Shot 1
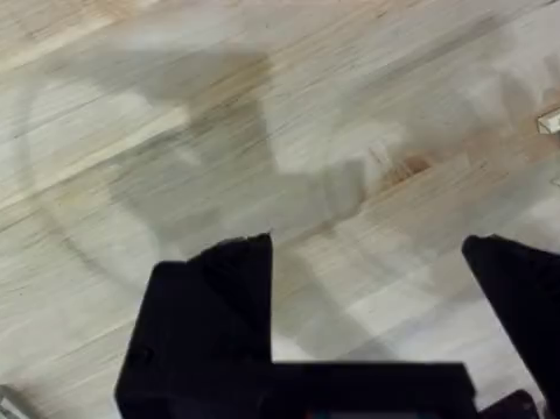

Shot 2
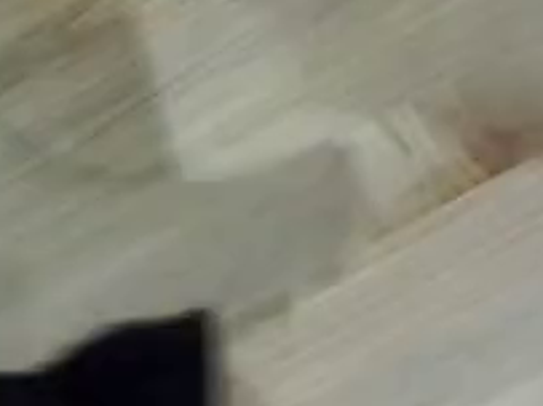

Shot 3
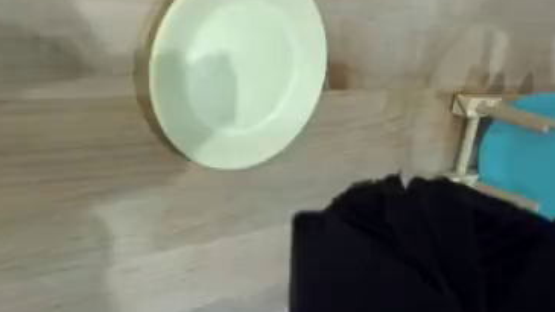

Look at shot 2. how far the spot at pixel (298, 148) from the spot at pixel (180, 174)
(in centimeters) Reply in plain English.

Looks like 4.9 centimetres.

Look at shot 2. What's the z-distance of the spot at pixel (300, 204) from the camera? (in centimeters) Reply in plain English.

Roughly 40.1 centimetres from the viewpoint.

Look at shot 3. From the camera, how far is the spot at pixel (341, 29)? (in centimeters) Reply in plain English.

Its depth is about 34.9 centimetres.

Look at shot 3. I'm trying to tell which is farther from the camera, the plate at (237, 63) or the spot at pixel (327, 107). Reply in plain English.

The spot at pixel (327, 107), it's more distant.

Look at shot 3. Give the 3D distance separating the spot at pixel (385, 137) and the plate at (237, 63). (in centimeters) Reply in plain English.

Roughly 14.9 centimetres.

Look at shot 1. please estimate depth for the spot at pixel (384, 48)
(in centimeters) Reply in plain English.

38.3 centimetres.

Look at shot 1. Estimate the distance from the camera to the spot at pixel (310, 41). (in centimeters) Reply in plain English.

About 36.9 centimetres from the camera.

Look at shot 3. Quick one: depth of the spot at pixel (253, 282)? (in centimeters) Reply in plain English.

The spot at pixel (253, 282) sits about 37.1 centimetres away.

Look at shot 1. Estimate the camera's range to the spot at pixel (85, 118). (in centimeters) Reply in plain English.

34.5 centimetres.

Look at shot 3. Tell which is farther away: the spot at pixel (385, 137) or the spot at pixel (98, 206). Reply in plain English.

the spot at pixel (385, 137)

